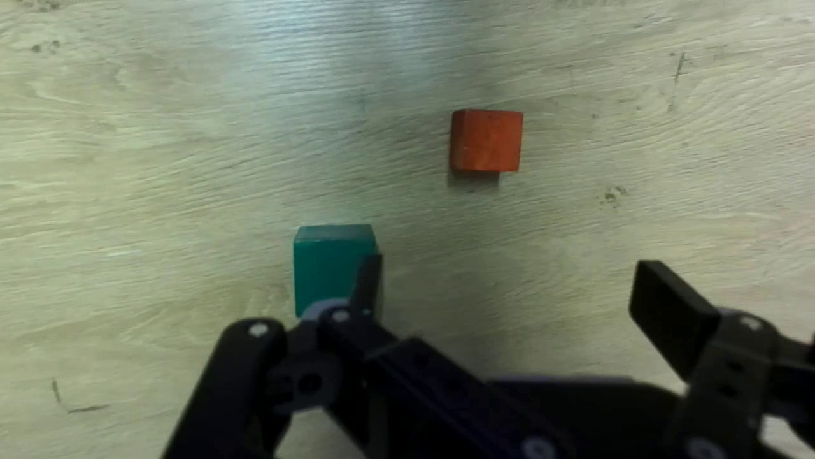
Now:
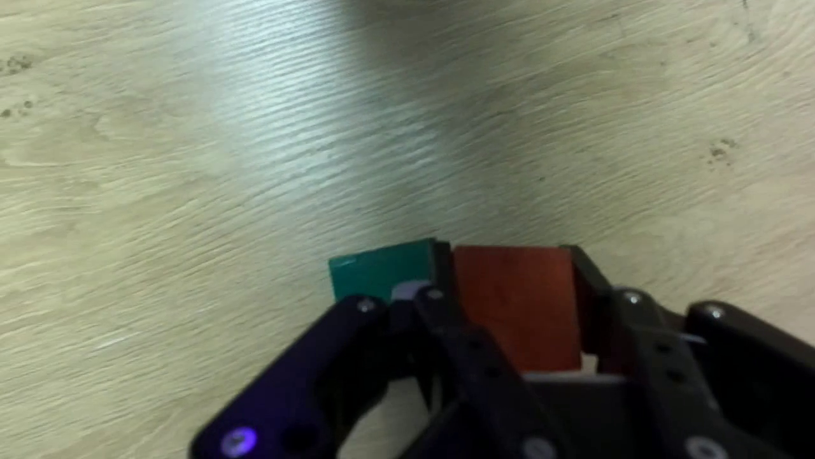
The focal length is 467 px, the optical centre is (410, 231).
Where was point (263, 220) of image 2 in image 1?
[248, 182]
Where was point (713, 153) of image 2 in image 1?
[606, 196]
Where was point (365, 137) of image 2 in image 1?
[341, 130]
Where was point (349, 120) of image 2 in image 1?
[331, 113]
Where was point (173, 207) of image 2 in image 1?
[176, 158]
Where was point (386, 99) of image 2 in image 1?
[364, 101]
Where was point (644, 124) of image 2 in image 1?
[563, 163]
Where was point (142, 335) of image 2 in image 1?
[144, 252]
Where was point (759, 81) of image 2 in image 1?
[661, 147]
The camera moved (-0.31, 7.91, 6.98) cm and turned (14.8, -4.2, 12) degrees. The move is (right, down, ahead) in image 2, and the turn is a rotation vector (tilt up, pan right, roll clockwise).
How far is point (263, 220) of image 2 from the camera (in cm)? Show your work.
Same point in image 1: (248, 182)
Lens distortion: small
With the camera's turn undone = (248, 182) rotated by (-14.8, 4.2, -12) degrees = (289, 333)
Shift in y = 333 - 220 = 113 px
Pixels from centre = 333 - 231 = 102 px
Depth = (focal length * move down - pixels from centre * move ahead) / shift = (467 * 7.91 - 102 * 6.98) / 113 = (3693.97 - 711.96) / 113 = 2982.01 / 113 = 26.4 cm
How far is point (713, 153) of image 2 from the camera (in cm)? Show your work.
Same point in image 1: (606, 196)
Lens distortion: small
With the camera's turn undone = (606, 196) rotated by (-14.8, 4.2, -12) degrees = (649, 272)
Shift in y = 272 - 153 = 119 px
Pixels from centre = 272 - 231 = 41 px
Depth = (focal length * move down - pixels from centre * move ahead) / shift = (467 * 7.91 - 41 * 6.98) / 119 = (3693.97 - 286.18) / 119 = 3407.79 / 119 = 28.6 cm
